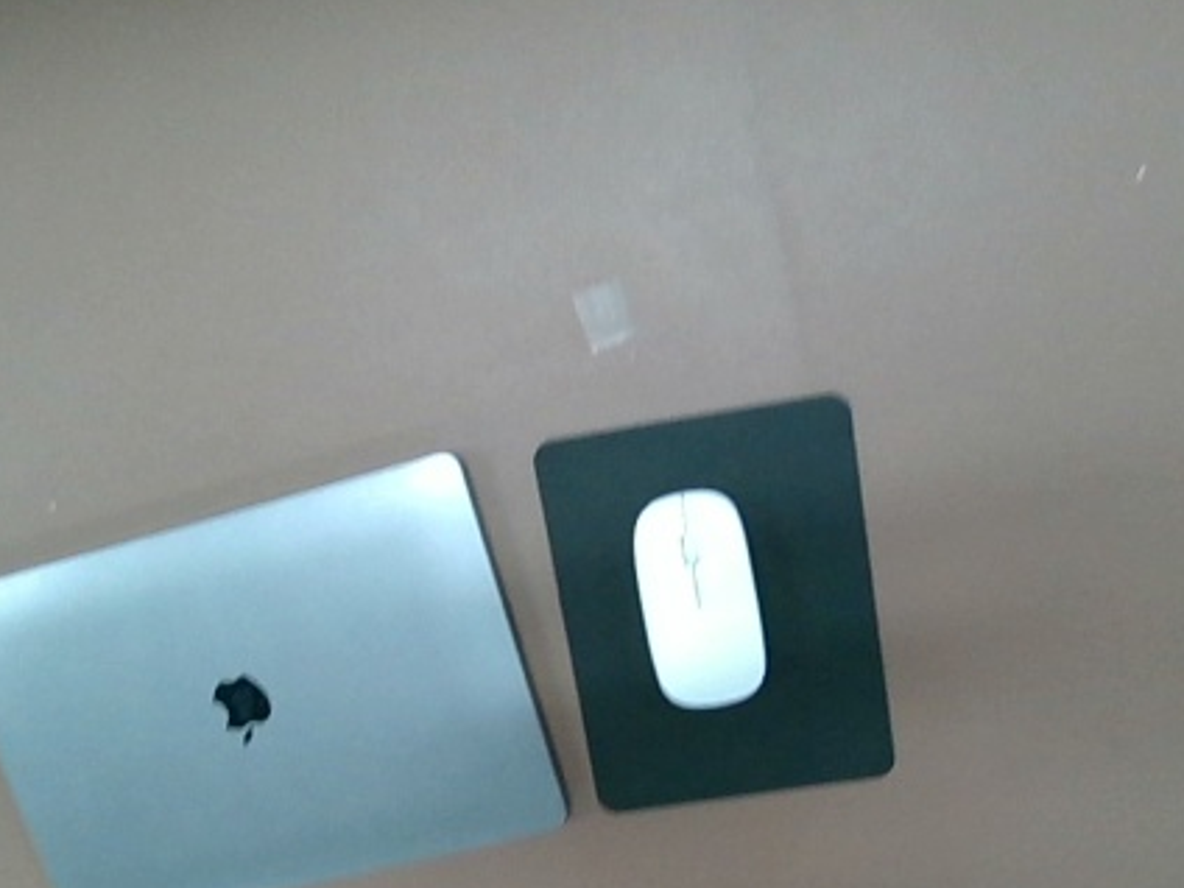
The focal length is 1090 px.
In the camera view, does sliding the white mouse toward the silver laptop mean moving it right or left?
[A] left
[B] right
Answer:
A
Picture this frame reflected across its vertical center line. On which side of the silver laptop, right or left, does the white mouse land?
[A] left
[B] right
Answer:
A
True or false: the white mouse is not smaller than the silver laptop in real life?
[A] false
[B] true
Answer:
A
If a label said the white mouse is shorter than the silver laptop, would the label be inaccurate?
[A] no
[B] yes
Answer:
A
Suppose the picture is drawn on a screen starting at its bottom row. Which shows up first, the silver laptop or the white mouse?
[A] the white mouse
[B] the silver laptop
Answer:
B
